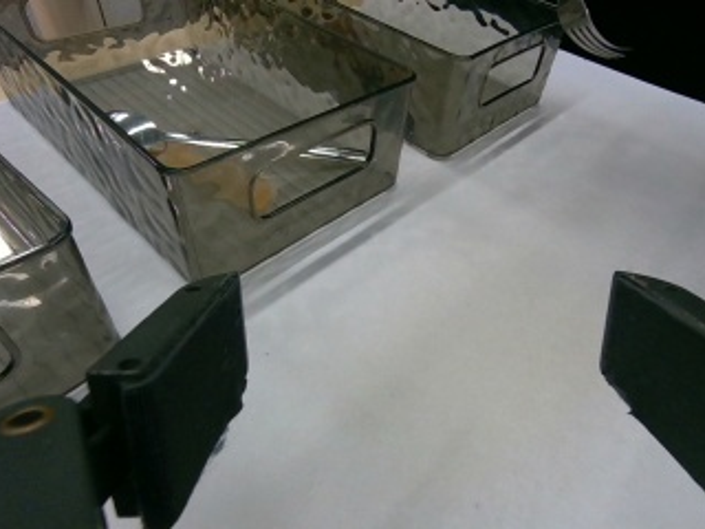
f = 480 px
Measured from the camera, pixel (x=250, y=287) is 0.255 meters away.
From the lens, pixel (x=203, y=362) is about 0.080 meters away.
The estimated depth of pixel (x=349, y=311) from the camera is 0.247 meters.
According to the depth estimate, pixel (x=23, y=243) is 0.263 meters from the camera.
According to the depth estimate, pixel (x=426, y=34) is 0.467 meters from the camera.
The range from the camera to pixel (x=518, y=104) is 0.384 meters.
